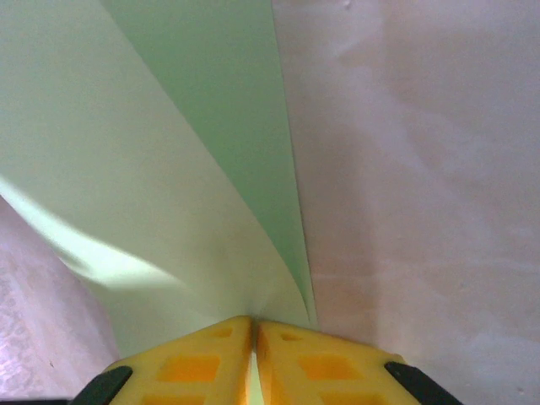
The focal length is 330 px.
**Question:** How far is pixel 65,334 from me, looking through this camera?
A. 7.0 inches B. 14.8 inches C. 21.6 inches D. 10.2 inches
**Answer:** A

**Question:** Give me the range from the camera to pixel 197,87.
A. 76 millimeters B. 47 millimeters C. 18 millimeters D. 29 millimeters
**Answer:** A

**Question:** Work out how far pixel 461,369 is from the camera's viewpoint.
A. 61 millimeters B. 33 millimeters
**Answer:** A

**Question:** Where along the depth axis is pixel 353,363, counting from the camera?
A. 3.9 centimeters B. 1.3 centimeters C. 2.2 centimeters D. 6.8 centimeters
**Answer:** D

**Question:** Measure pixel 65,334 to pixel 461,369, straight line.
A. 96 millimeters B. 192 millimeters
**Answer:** B

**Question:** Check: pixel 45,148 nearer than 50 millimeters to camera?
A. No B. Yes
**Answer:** A

